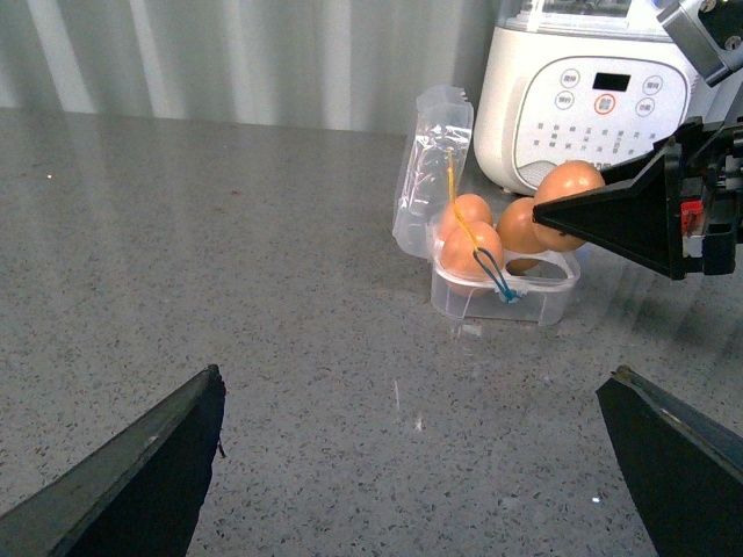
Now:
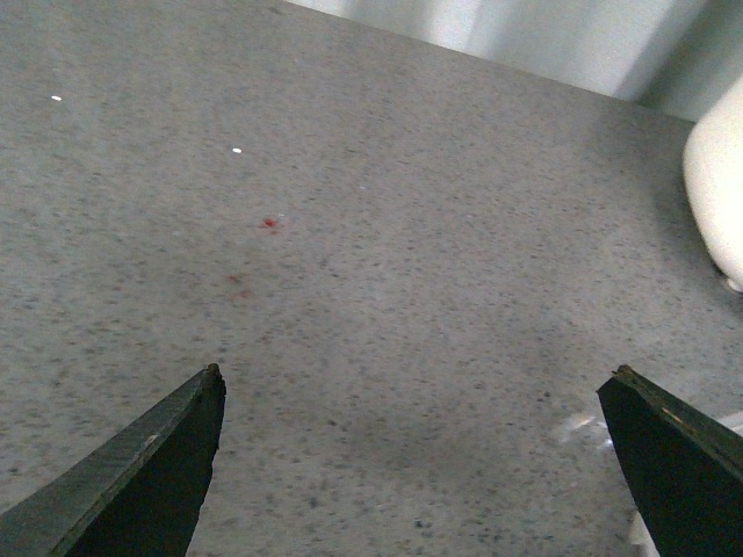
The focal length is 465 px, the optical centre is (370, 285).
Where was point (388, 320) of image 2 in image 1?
[300, 215]
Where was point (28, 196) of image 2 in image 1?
[106, 195]
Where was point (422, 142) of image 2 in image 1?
[323, 162]
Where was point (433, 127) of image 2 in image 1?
[330, 156]
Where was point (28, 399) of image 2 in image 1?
[121, 245]
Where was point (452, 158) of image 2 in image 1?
[340, 165]
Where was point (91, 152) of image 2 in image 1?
[135, 179]
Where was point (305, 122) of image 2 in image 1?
[254, 161]
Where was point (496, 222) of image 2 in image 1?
[364, 183]
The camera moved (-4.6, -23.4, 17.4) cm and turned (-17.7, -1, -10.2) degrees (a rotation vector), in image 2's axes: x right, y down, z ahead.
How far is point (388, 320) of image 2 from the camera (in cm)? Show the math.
In image 1: (300, 215)
Lens distortion: small
With the camera's turn undone = (300, 215) rotated by (17.7, 1, 10.2) degrees = (330, 44)
Shift in y = 44 − 320 = -276 px
Pixels from centre = 44 − 285 = -241 px
Depth = (focal length × move down − pixels from centre × move ahead) / shift = (465 × (-23.4) − (-241) × 17.4) / (-276) = (-10881 − (-4193.4)) / (-276) = -6687.6 / (-276) = 24.2 cm
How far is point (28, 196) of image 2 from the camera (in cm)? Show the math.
In image 1: (106, 195)
Lens distortion: small
With the camera's turn undone = (106, 195) rotated by (17.7, 1, 10.2) degrees = (118, -20)
Shift in y = -20 − 196 = -216 px
Pixels from centre = -20 − 285 = -305 px
Depth = (focal length × move down − pixels from centre × move ahead) / shift = (465 × (-23.4) − (-305) × 17.4) / (-216) = (-10881 − (-5307)) / (-216) = -5574 / (-216) = 25.8 cm
